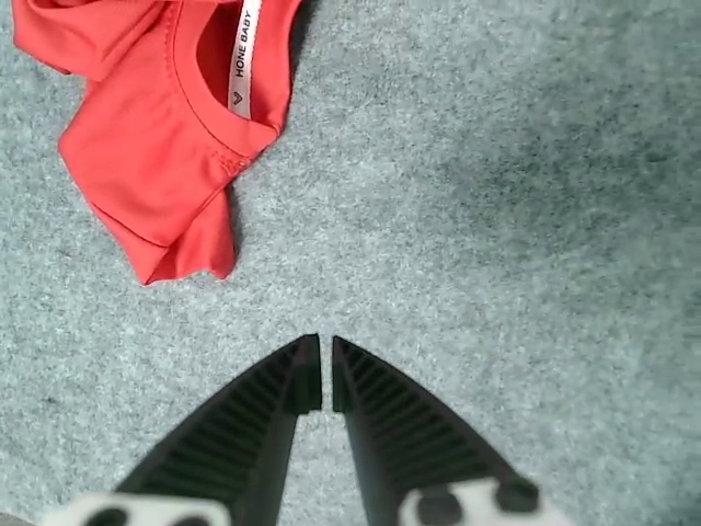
The spot at x=300, y=407 — depth?
About 0.120 metres.
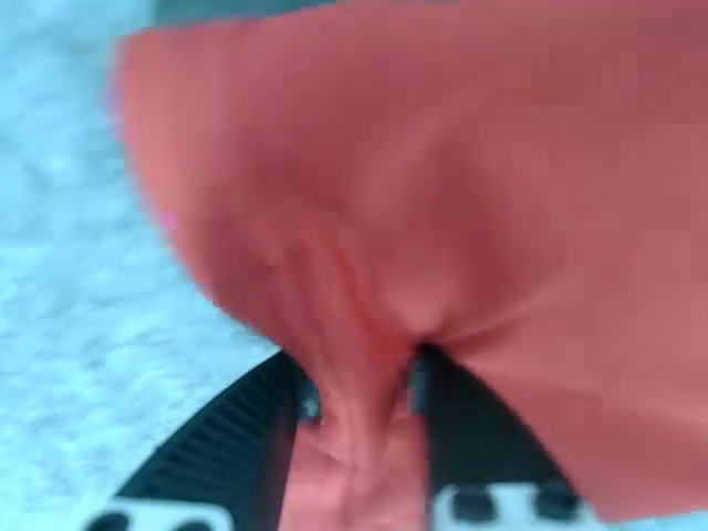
The spot at x=562, y=499 — depth?
About 0.077 metres.
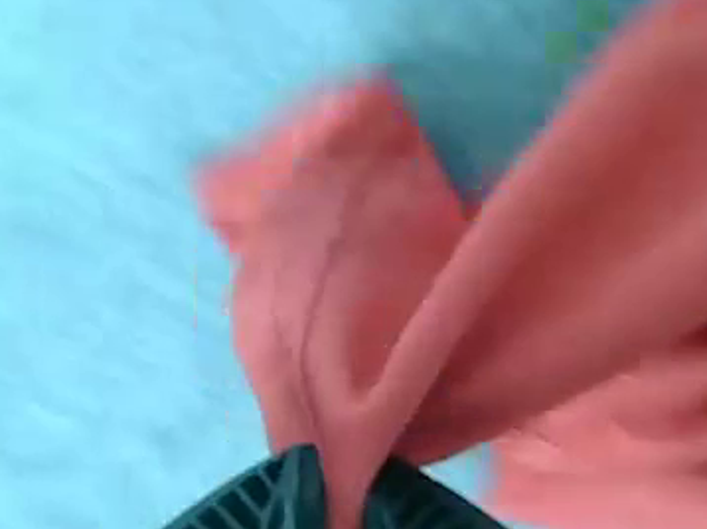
The spot at x=151, y=480 — depth?
About 0.318 metres.
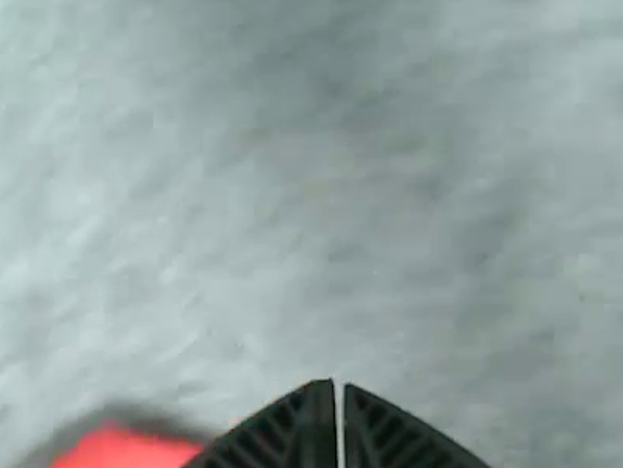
The spot at x=323, y=274 — depth?
About 0.204 metres.
